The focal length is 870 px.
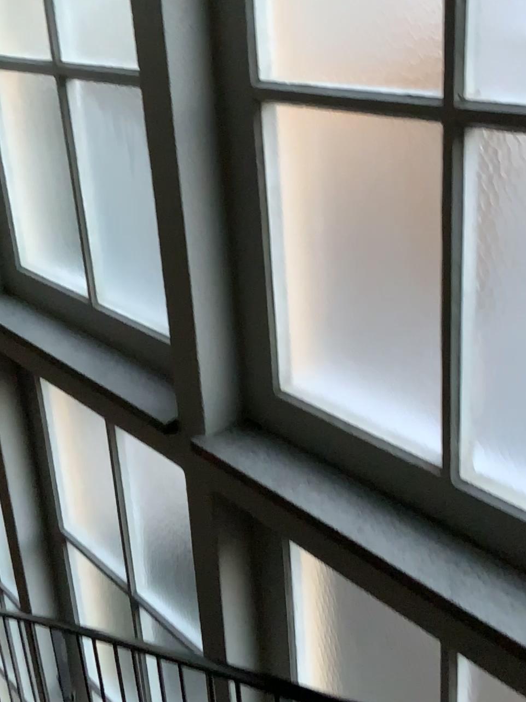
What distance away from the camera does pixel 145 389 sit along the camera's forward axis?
9.62 feet

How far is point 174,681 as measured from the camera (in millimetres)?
2681

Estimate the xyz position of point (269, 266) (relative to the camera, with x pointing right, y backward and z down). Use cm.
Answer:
(2, -232, -22)

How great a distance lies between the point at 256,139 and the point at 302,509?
3.05 feet

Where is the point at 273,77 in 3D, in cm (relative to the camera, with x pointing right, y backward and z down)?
(2, -209, -67)

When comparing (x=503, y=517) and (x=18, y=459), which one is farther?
(x=18, y=459)

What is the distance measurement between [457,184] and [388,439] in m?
0.73

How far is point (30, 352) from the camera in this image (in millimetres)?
3372

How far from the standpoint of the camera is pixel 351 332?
7.15 feet

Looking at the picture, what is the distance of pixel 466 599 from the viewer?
1.86m

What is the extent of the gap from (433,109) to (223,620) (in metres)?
1.83

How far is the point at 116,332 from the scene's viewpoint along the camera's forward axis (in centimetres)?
315

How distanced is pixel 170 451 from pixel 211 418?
28 centimetres

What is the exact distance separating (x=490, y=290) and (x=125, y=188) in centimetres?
145

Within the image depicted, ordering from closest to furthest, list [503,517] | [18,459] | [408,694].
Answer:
[503,517], [408,694], [18,459]

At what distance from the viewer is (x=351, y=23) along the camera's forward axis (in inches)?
72.1

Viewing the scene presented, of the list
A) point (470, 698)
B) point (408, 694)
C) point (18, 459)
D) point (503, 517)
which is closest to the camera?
point (503, 517)

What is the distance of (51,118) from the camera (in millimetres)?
3313

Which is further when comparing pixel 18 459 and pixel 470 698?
pixel 18 459

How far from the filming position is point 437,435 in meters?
2.04

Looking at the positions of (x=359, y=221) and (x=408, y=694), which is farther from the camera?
(x=408, y=694)

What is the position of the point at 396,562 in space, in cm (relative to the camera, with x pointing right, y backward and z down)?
(30, -198, 47)

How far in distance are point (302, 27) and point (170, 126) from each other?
0.43 metres
